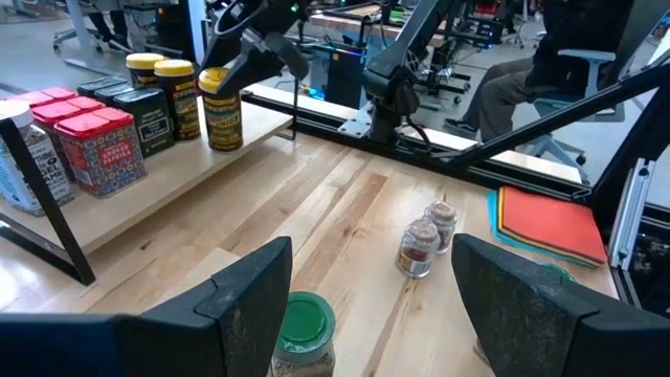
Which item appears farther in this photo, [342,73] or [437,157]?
[342,73]

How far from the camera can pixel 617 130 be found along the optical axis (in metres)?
2.960

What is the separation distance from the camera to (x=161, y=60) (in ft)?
1.536

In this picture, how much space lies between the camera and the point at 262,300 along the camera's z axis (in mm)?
78

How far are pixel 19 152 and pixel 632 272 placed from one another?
28.29 inches

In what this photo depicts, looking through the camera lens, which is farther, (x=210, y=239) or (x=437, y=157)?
(x=437, y=157)

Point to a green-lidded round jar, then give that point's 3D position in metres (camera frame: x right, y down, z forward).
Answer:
(304, 325), at (-0.021, 0.083, 0.209)

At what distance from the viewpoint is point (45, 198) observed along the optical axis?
275mm

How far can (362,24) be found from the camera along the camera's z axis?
1.918m

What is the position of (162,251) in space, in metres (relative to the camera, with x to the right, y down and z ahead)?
(-0.200, 0.069, 0.387)

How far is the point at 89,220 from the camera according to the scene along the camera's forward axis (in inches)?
13.90

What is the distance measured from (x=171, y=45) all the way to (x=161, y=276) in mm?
3599

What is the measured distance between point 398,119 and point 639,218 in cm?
37.0

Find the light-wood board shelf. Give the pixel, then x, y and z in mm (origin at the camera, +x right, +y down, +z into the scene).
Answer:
[157,167], at (-238, -32, 446)

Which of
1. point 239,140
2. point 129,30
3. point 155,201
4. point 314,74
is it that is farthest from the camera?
point 129,30

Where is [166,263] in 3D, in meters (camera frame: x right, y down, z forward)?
(-0.189, 0.080, 0.374)

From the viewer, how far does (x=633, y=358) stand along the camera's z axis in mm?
47

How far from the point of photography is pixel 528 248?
1.480 ft

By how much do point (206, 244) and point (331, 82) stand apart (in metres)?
2.201
